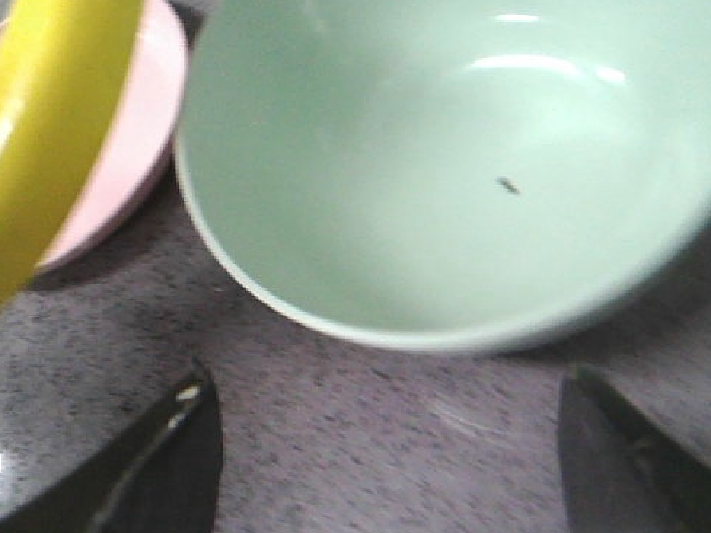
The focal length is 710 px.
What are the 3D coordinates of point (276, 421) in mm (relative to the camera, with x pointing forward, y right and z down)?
(302, -33, 64)

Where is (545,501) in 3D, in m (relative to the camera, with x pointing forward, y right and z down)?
(0.251, 0.066, 0.081)

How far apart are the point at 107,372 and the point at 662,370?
0.802 ft

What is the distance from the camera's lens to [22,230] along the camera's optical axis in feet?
0.763

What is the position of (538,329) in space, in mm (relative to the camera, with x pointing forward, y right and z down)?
(188, 48, 17)

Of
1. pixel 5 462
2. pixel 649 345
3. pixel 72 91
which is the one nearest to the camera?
pixel 72 91

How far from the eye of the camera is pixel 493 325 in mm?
190

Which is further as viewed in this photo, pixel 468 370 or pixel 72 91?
pixel 468 370

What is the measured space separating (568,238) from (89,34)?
181mm

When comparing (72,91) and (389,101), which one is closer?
(72,91)

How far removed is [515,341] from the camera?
197 mm

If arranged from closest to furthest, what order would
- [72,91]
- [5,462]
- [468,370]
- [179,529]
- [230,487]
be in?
[179,529]
[72,91]
[468,370]
[230,487]
[5,462]

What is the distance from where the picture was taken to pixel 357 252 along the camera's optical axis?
0.950 feet

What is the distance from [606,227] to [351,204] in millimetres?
104

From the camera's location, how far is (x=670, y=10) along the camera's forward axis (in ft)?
0.774

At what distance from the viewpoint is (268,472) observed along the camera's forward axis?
295mm

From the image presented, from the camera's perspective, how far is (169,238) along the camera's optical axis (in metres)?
0.364

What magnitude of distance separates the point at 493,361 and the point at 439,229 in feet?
0.192

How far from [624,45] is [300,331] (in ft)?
0.578

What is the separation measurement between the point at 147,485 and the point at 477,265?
0.210m

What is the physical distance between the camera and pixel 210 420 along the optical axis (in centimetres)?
11.0

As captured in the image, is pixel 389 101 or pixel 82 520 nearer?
pixel 82 520

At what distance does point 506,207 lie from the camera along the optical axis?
0.944 feet
